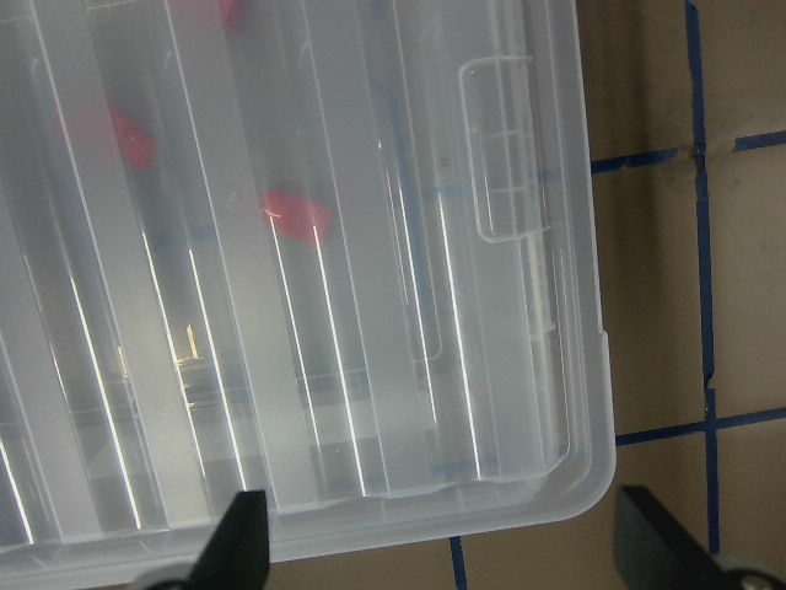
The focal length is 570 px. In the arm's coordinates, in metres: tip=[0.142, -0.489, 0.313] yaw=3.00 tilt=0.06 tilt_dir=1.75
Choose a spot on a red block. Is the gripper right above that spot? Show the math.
Red block: pixel (296, 215)
Going straight down, the gripper lands at: (404, 308)
Offset right in the picture ≈ -0.073 m
Offset up in the picture ≈ 0.080 m
Picture right, in the arm's axes = (cos(yaw), sin(yaw)) = (cos(3.00), sin(3.00)) = (-0.990, 0.141)
Picture up, in the arm's axes = (-sin(yaw), cos(yaw)) = (-0.141, -0.990)
Move = offset right × picture right + offset up × picture up = -0.073 × (-0.990, 0.141) + 0.080 × (-0.141, -0.990) = (0.061, -0.089) m
New position = tip + move = (0.142, -0.489) + (0.061, -0.089) = (0.203, -0.578) m
Distance to move = √(0.061² + (-0.089)²) = 0.108 m
Lined up (within 0.02 m)? 0.108 ≥ 0.02, so no
